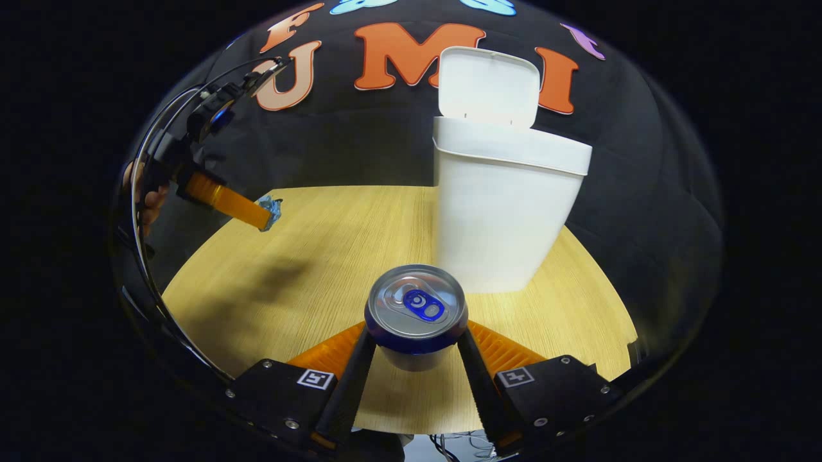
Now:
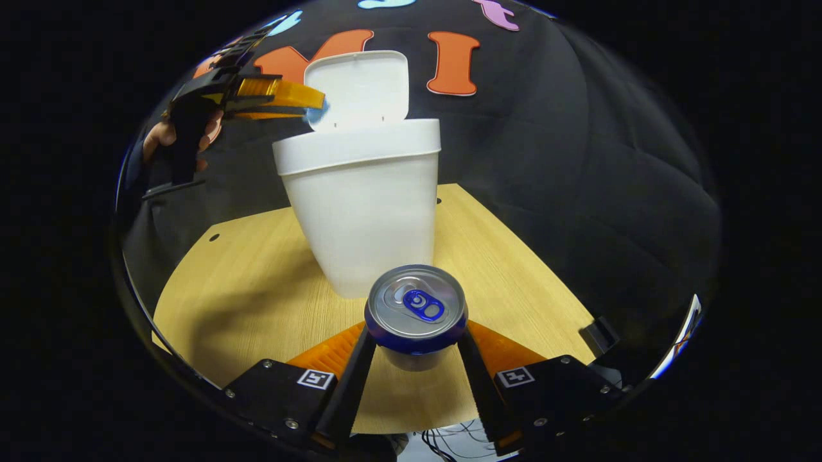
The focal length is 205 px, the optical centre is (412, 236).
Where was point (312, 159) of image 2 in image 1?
moved
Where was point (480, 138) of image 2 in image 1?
hidden
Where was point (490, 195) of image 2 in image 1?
hidden
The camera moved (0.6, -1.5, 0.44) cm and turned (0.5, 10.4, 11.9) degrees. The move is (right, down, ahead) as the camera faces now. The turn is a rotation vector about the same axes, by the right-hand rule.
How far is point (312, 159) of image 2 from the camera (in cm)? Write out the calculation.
In image 1: it moved, so can't triangulate
Depth ≈ 15.9 cm
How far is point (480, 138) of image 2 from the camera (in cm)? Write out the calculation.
In image 1: hidden, so can't triangulate
Depth ≈ 50.1 cm
